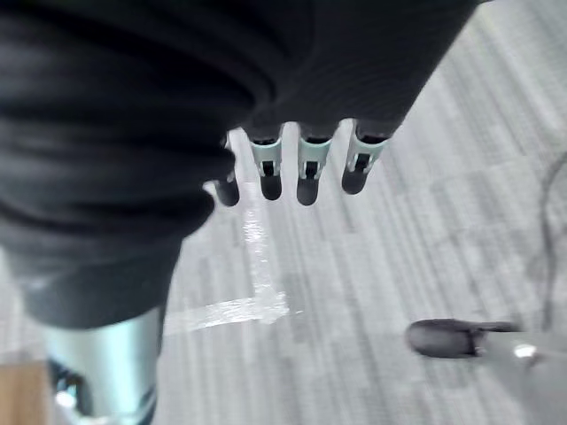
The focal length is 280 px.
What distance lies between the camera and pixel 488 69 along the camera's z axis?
23.91 inches

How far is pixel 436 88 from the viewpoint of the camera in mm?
639

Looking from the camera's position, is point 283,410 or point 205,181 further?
point 283,410

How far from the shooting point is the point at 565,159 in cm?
53.2

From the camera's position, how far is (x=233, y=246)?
77.0 centimetres

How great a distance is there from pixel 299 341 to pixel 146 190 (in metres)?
0.679

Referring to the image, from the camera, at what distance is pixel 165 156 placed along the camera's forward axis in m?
0.060

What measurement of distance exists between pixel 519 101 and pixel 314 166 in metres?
0.670

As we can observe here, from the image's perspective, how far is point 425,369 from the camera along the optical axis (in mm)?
572

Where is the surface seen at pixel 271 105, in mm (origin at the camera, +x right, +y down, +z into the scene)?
(1, -38, 88)

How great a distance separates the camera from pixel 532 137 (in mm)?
561

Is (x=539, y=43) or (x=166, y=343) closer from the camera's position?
(x=539, y=43)

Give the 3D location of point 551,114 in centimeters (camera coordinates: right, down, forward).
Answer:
(56.6, -22.6, 55.5)

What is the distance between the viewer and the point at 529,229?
1.762ft

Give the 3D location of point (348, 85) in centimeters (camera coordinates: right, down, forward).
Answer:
(2.3, -4.2, 8.3)

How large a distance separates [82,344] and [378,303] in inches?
24.75

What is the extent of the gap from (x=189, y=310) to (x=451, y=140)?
77.9 cm

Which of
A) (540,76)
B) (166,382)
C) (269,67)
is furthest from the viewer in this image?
(166,382)

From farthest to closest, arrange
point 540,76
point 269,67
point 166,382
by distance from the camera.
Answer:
1. point 166,382
2. point 540,76
3. point 269,67

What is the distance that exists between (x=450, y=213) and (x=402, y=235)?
0.103 metres

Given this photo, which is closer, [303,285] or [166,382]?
[303,285]

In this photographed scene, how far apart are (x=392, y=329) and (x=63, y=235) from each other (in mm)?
661

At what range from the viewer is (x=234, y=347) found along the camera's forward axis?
736 millimetres
